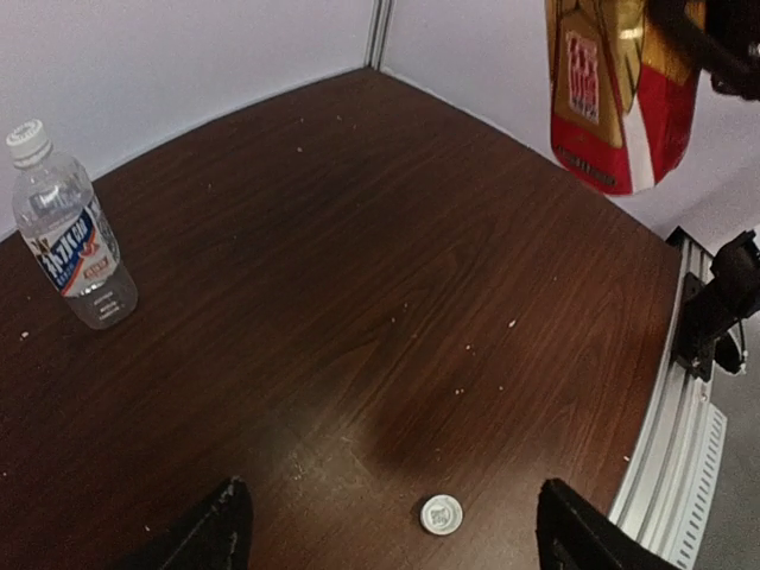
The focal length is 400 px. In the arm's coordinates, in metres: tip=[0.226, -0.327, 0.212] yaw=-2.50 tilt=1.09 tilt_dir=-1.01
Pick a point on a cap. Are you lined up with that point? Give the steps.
Cap: at (442, 515)
Going straight down, the gripper lands at: (348, 540)
Gap right in the picture: about 0.071 m
Gap up in the picture: about 0.020 m
Picture right, in the arm's axes = (cos(yaw), sin(yaw)) = (cos(-2.50), sin(-2.50)) = (-0.801, -0.598)
Picture up, in the arm's axes = (-sin(yaw), cos(yaw)) = (0.598, -0.801)
Move = gap right * picture right + gap up * picture up = 0.071 * (-0.801, -0.598) + 0.020 * (0.598, -0.801) = (-0.045, -0.058) m
Goal = tip + move = (0.226, -0.327) + (-0.045, -0.058) = (0.181, -0.385) m
Distance to move = sqrt((-0.045)^2 + (-0.058)^2) = 0.073 m
Lined up (within 0.02 m)? 0.073 >= 0.02, so no
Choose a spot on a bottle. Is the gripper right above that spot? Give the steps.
Bottle: at (64, 228)
Going straight down, the gripper lands at: (348, 540)
Gap right in the picture: about -0.226 m
Gap up in the picture: about 0.153 m
Picture right, in the arm's axes = (cos(yaw), sin(yaw)) = (cos(-2.50), sin(-2.50)) = (-0.801, -0.598)
Picture up, in the arm's axes = (-sin(yaw), cos(yaw)) = (0.598, -0.801)
Move = gap right * picture right + gap up * picture up = -0.226 * (-0.801, -0.598) + 0.153 * (0.598, -0.801) = (0.273, 0.013) m
Goal = tip + move = (0.226, -0.327) + (0.273, 0.013) = (0.499, -0.314) m
Distance to move = sqrt(0.273^2 + 0.013^2) = 0.273 m
Lined up (within 0.02 m)? 0.273 >= 0.02, so no
